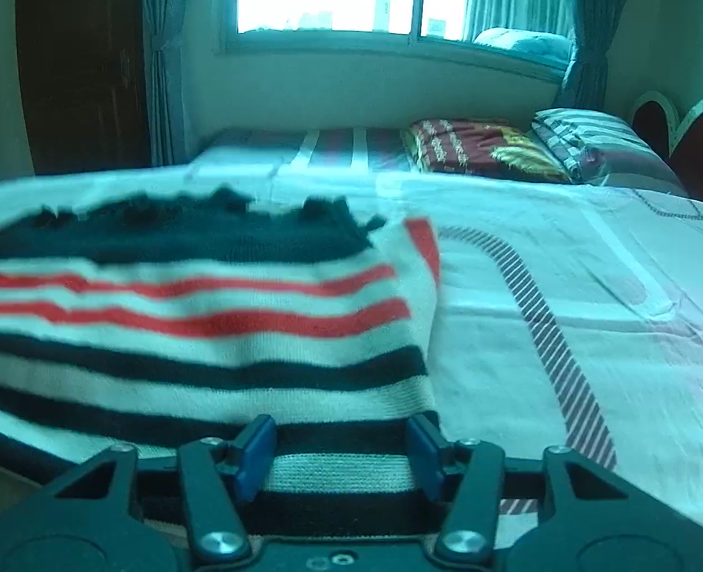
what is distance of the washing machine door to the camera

No washing machine door in view, so I can't say.

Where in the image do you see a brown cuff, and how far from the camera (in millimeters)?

I don't see the brown cuff anywhere in the frame.

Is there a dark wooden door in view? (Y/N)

Y

